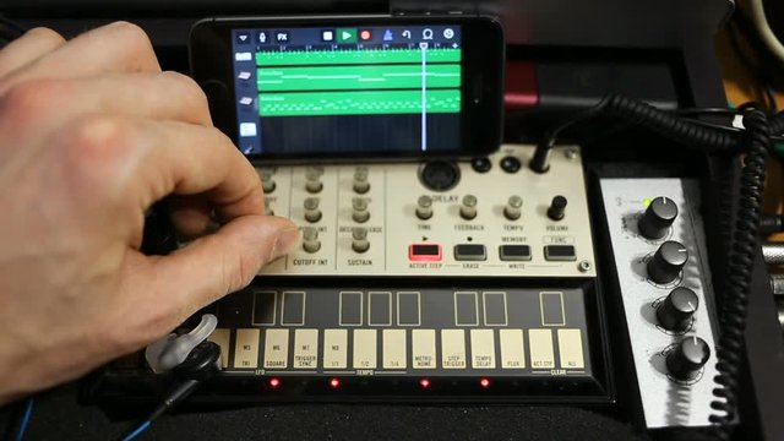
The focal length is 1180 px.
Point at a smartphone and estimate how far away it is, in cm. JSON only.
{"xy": [353, 85], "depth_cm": 47.2}
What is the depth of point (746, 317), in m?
0.44
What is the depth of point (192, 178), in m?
0.39
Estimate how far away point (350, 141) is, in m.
0.48
